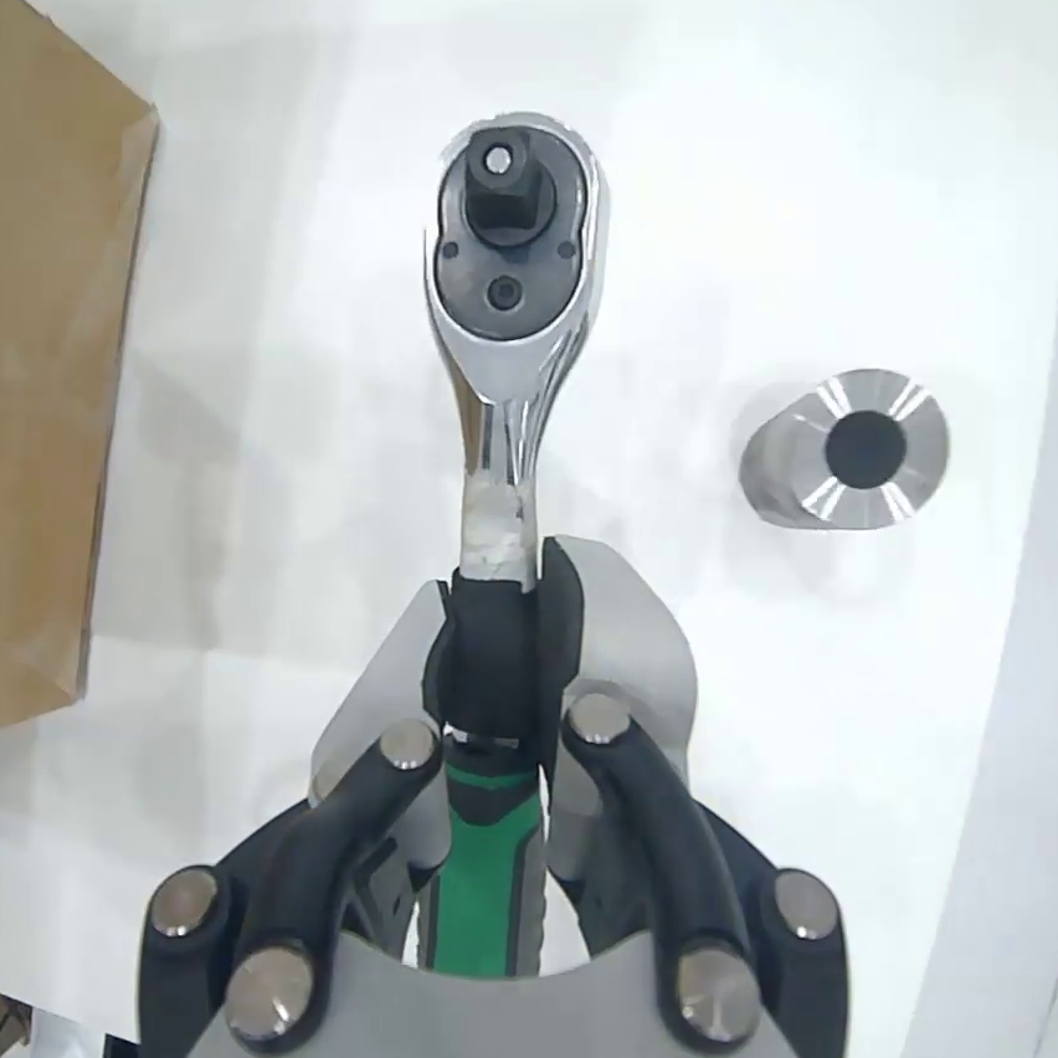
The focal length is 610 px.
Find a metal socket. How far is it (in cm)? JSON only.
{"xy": [850, 453], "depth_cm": 14.6}
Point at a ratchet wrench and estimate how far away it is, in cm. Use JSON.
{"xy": [513, 237], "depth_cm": 8.6}
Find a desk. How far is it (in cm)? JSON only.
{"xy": [303, 52], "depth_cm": 20.0}
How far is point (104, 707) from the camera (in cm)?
24.7
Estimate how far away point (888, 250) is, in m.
0.180
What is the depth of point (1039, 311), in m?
0.176
